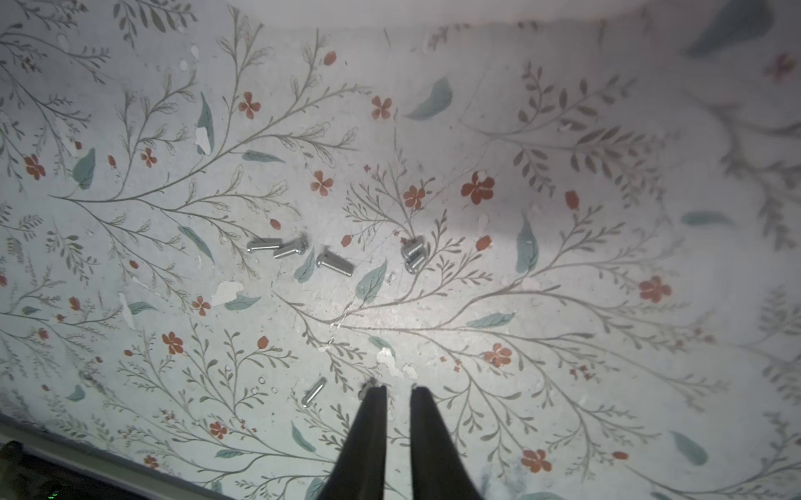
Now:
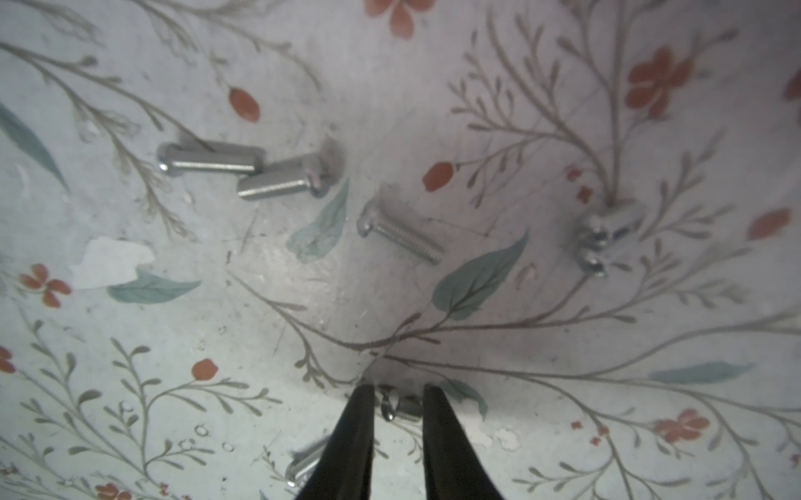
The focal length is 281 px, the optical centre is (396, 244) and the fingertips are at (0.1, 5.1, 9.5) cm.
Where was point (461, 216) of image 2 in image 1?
[358, 255]
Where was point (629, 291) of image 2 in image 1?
[438, 280]
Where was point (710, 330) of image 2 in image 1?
[484, 296]
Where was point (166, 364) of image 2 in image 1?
[246, 341]
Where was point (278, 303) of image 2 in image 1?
[292, 303]
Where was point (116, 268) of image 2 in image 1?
[228, 294]
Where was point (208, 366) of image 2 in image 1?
[264, 340]
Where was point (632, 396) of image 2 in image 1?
[463, 337]
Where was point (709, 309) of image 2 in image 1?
[478, 285]
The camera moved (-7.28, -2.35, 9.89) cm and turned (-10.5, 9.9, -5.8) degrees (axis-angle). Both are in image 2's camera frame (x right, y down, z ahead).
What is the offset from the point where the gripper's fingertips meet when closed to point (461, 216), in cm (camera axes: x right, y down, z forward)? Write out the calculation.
In image 1: (358, 255)
Lens distortion: small
With the camera's turn undone = (358, 255) rotated by (10.5, -9.9, 5.8) degrees = (308, 196)
Parallax in x = 308 - 461 = -153 px
Pixels from centre = 308 - 396 = -88 px
Depth = (focal length * move right - pixels from centre * move ahead) / parallax = (281 * (-7.28) - (-88) * 9.89) / (-153) = (-2045.68 - (-870.32)) / (-153) = -1175.36 / (-153) = 7.7 cm
Right of the camera = (x - centre x) * depth / focal length = (461 - 396) * 7.7 / 281 = 1.8 cm
Down from the camera = (y - centre y) * depth / focal length = (216 - 244) * 7.7 / 281 = -0.8 cm
From the fingertips = (right, down, depth) - fingertips = (1.8, -0.8, 7.7) - (0.1, 5.1, 9.5) = (1.7, -5.9, -1.8) cm
Would the fingertips close on that exact spot? no
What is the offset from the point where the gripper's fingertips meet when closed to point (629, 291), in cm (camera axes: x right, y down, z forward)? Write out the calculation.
In image 1: (438, 280)
Lens distortion: small
With the camera's turn undone = (438, 280) rotated by (10.5, -9.9, 5.8) degrees = (388, 230)
Parallax in x = 388 - 629 = -241 px
Pixels from centre = 388 - 396 = -8 px
Depth = (focal length * move right - pixels from centre * move ahead) / parallax = (281 * (-7.28) - (-8) * 9.89) / (-241) = (-2045.68 - (-79.12)) / (-241) = -1966.56 / (-241) = 8.2 cm
Right of the camera = (x - centre x) * depth / focal length = (629 - 396) * 8.2 / 281 = 6.8 cm
Down from the camera = (y - centre y) * depth / focal length = (291 - 244) * 8.2 / 281 = 1.4 cm
From the fingertips = (right, down, depth) - fingertips = (6.8, 1.4, 8.2) - (0.1, 5.1, 9.5) = (6.7, -3.7, -1.3) cm
Would the fingertips close on that exact spot? no
